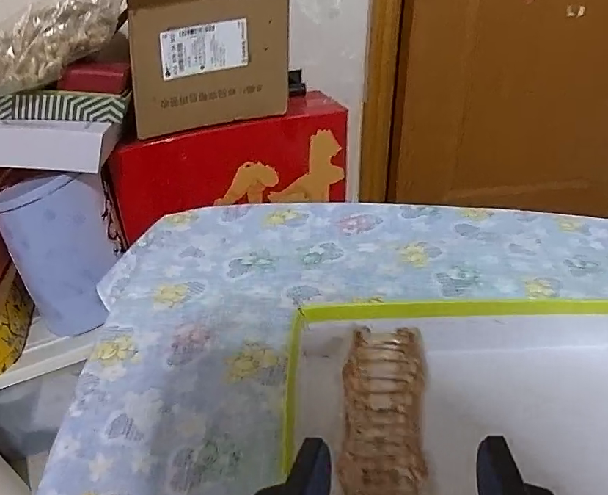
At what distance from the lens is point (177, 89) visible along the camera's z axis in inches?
25.46

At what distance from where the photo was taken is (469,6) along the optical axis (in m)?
0.792

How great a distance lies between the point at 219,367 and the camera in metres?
0.236

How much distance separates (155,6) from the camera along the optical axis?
567 millimetres

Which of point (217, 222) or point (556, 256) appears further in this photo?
point (217, 222)

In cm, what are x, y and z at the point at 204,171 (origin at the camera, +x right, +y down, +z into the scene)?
(-16.2, -12.4, 71.0)

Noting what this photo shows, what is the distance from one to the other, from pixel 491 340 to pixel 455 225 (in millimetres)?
145

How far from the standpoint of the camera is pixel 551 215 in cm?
36.6

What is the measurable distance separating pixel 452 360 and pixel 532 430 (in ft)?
0.191

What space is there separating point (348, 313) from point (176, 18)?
56.7cm

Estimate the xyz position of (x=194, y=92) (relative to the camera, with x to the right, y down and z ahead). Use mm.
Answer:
(-175, -240, 658)

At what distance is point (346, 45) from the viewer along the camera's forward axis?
83.3 cm

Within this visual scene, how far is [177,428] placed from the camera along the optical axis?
0.204 meters

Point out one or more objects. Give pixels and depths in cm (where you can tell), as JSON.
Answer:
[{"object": "brown door", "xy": [524, 25], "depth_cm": 83.4}, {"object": "red carton", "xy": [232, 158], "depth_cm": 71.7}, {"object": "tan beaded bracelet", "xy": [383, 432]}]

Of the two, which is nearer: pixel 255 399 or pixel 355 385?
pixel 355 385

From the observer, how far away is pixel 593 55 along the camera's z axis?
91.1 centimetres

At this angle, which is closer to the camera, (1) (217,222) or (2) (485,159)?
(1) (217,222)

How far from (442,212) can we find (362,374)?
9.63 inches
